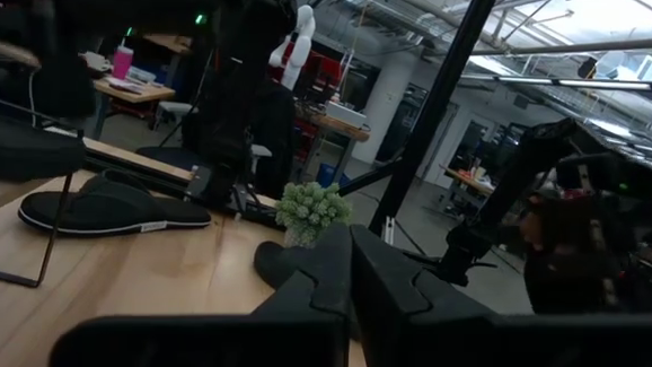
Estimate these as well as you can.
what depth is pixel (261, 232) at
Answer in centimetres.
76 centimeters
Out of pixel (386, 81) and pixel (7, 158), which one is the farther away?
pixel (386, 81)
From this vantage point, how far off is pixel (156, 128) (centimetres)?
363 centimeters
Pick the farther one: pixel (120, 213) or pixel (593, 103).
pixel (593, 103)
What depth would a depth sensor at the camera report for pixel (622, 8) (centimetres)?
351 centimeters
